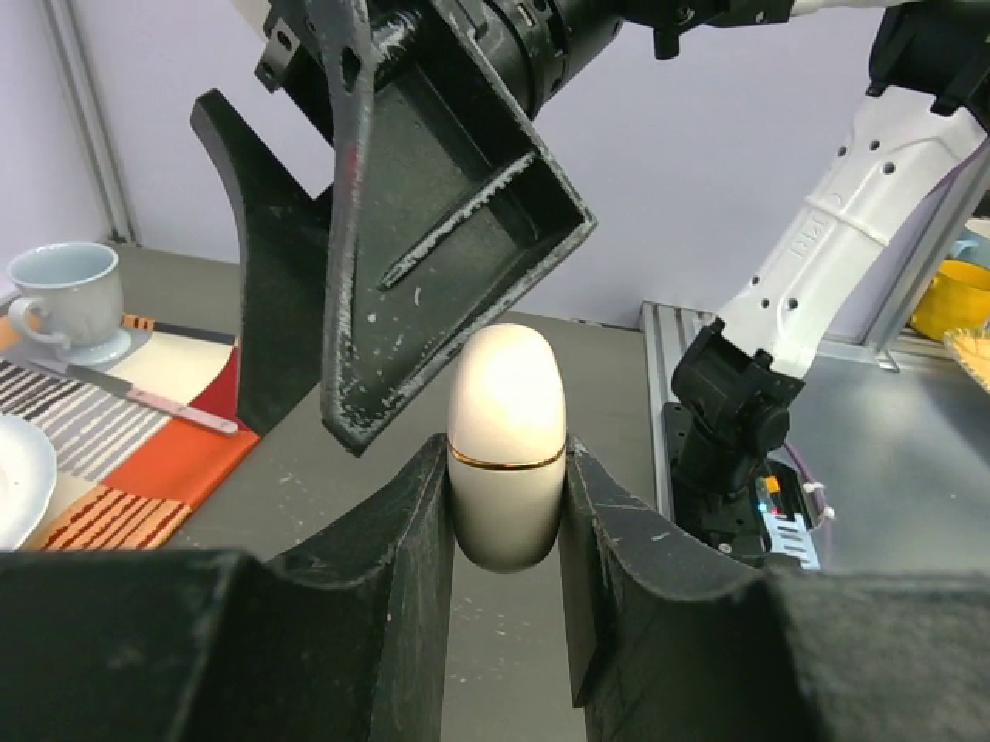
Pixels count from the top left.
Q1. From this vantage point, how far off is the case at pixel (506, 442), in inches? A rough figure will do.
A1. That's 4 inches.

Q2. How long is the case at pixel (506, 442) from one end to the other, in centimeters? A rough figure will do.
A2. around 5 centimeters

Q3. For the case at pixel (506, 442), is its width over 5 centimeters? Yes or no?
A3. no

